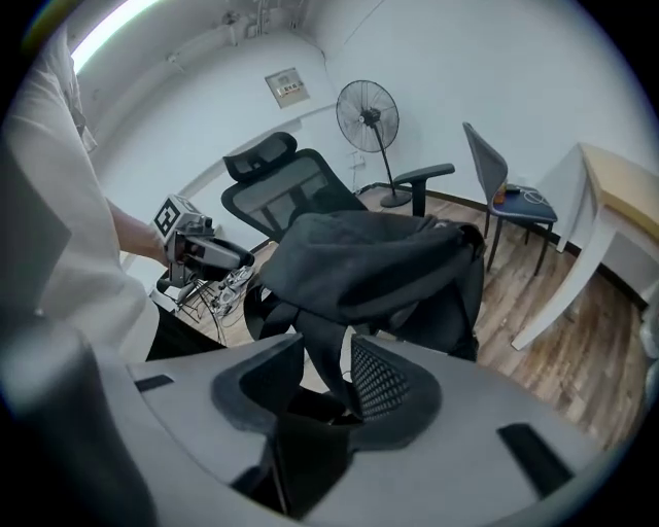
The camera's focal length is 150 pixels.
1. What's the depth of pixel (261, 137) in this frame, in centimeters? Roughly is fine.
168
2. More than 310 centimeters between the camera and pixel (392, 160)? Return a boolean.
false
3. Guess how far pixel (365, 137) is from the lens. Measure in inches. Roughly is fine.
58
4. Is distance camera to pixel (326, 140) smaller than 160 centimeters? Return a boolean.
false
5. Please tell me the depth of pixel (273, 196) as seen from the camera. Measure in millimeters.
572
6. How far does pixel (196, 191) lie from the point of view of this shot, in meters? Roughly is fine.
1.71
